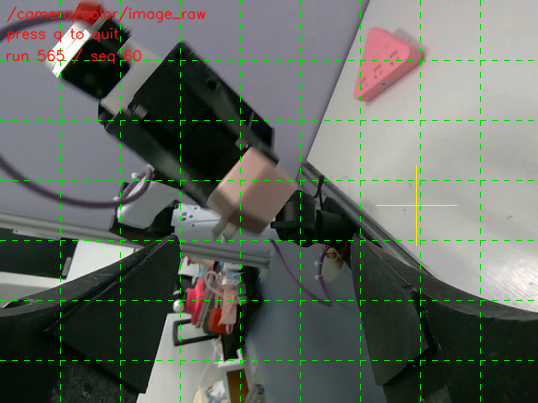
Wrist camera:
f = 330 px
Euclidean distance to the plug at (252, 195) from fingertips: 1.8 inches
